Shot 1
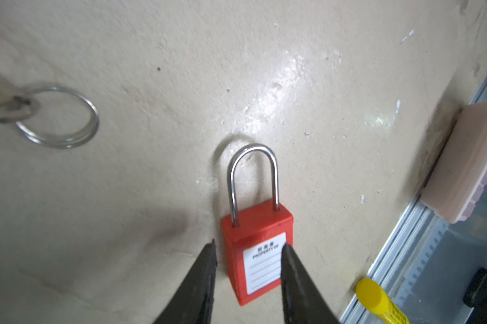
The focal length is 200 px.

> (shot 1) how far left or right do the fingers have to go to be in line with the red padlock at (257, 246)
The off-center distance of the red padlock at (257, 246) from the gripper centerline is 0.006 metres to the right.
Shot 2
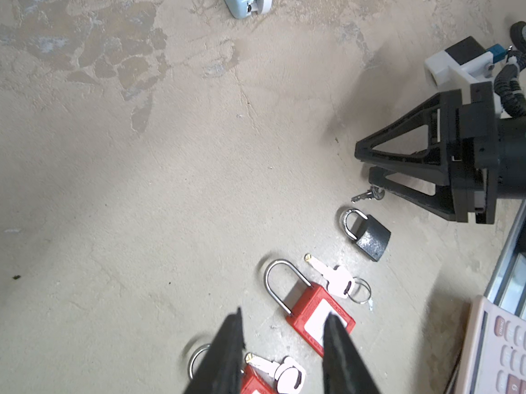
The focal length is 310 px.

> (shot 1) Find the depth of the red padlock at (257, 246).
Measured from the camera, the red padlock at (257, 246) is 0.107 metres away.
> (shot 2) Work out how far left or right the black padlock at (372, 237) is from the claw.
The left/right gap between the gripper fingers and the black padlock at (372, 237) measures 0.087 metres to the right.
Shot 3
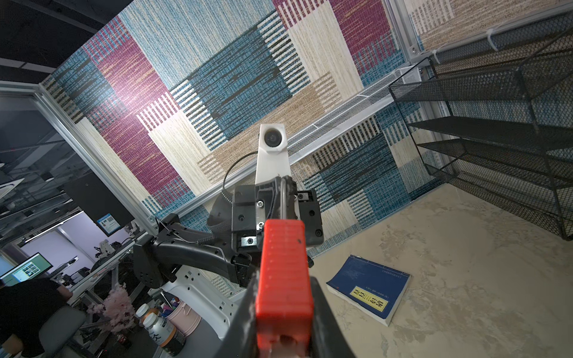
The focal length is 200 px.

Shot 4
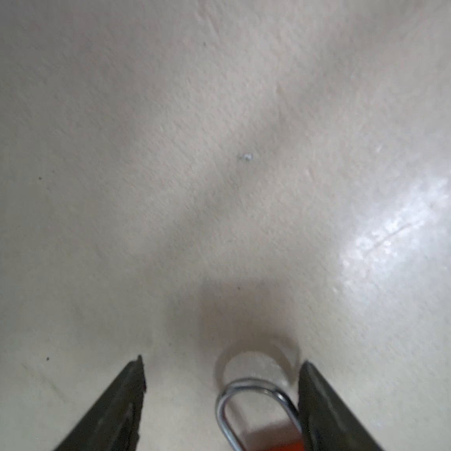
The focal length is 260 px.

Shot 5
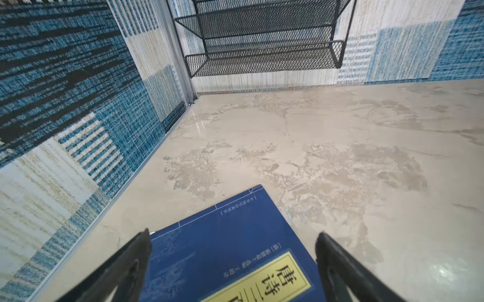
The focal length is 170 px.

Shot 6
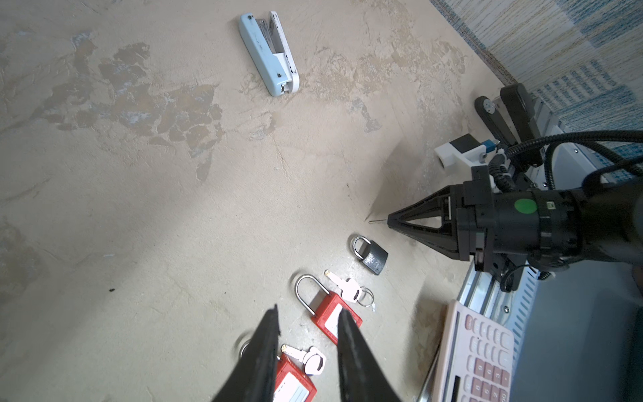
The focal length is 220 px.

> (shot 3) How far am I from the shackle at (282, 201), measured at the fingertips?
Measured from the fingertips, the shackle at (282, 201) is 0.071 metres away.
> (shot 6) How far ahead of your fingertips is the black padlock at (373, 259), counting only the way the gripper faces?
Projected onto the approach axis, the distance from the fingertips to the black padlock at (373, 259) comes to 0.162 metres.
